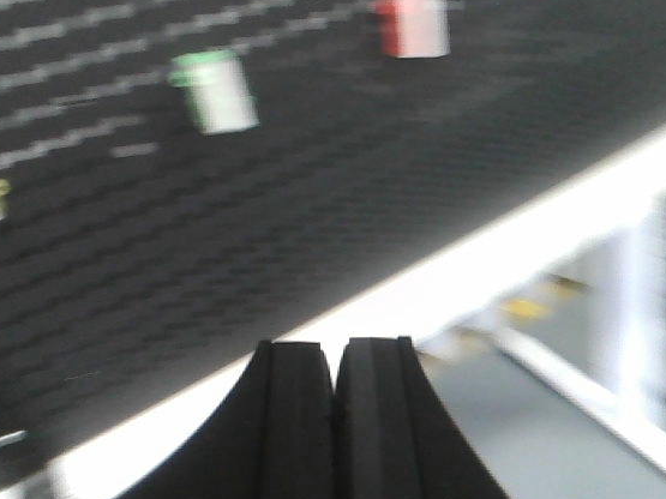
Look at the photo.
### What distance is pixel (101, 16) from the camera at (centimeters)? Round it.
Somewhere near 27 centimeters.

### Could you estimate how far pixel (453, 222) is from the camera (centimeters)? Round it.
About 43 centimeters.

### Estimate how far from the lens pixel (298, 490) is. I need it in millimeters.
Close to 75 millimeters.

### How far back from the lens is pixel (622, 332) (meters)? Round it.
Close to 1.09 meters.

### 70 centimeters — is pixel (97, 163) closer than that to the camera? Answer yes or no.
Yes

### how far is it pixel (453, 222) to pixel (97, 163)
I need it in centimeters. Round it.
Looks like 25 centimeters.

